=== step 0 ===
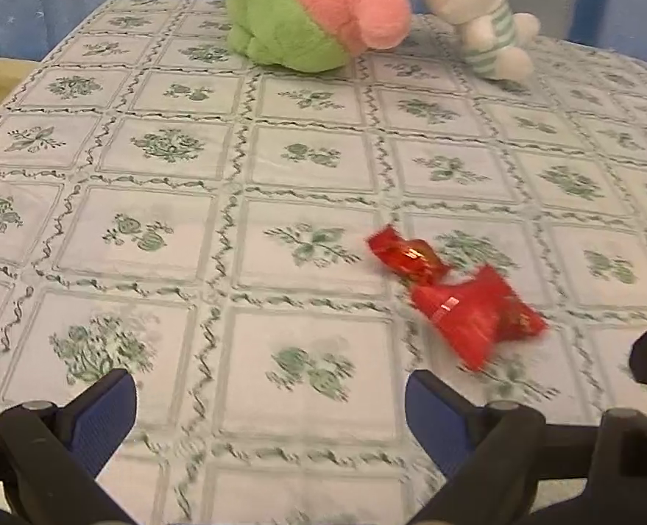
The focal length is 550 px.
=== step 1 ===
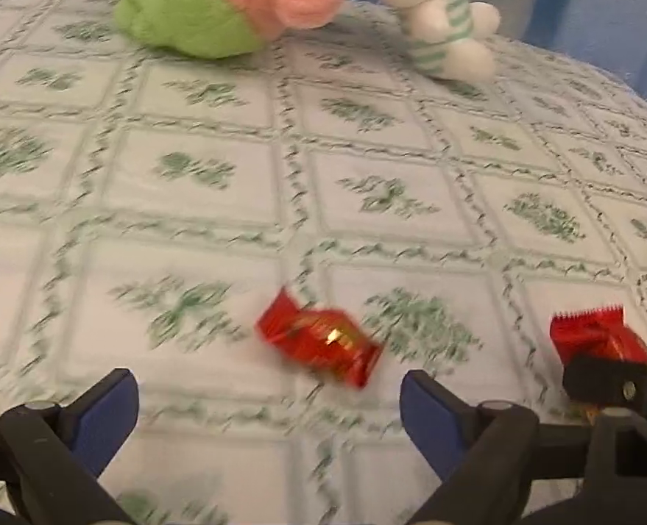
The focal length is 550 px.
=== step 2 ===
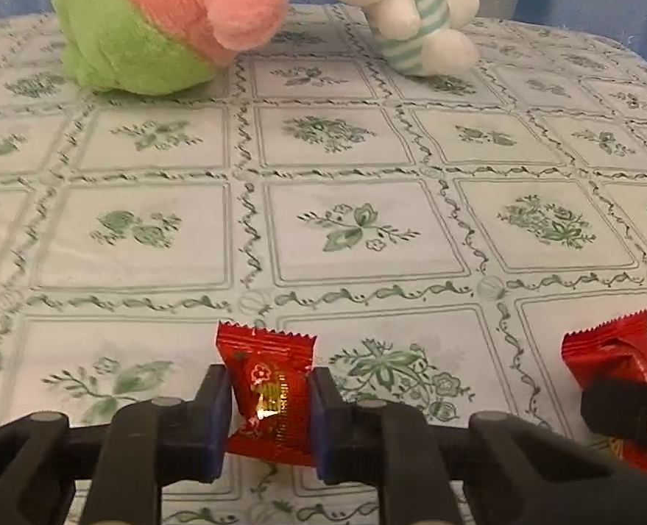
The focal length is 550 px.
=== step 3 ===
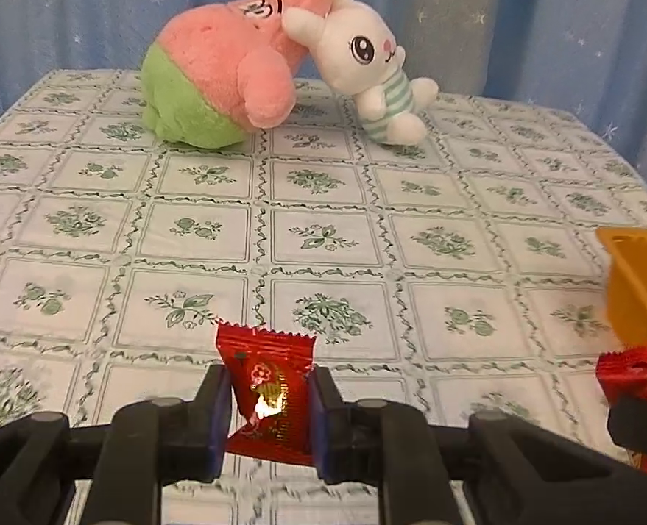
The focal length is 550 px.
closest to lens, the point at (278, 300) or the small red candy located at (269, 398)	The small red candy located at (269, 398)
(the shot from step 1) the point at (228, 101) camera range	31.9 cm
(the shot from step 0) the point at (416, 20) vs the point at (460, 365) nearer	The point at (460, 365)
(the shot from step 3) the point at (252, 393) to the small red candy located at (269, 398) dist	0.5 cm
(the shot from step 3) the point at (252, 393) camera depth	14.6 cm
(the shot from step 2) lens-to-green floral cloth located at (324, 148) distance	29.7 cm
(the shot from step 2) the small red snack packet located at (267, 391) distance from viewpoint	14.5 cm
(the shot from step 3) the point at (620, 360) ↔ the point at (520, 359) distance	18.0 cm
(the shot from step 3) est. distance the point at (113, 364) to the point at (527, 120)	63.2 cm
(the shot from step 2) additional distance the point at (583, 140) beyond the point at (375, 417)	24.3 cm
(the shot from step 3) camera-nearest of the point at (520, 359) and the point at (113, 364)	The point at (113, 364)
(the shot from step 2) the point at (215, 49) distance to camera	29.5 cm
